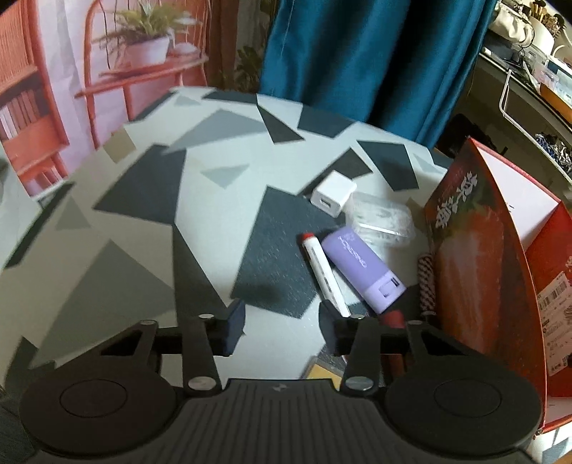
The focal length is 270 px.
Prompt: Which side of centre would the red cardboard box located at (475, 250) appear on in a copy of this photo wrongly mirrored left-to-right once, left or right?
Response: left

Prompt: In normalised coordinates running from -1 at the right edge to +1 at the left edge, is the red cardboard box located at (475, 250)'s horizontal coordinate positive or negative?
Response: negative

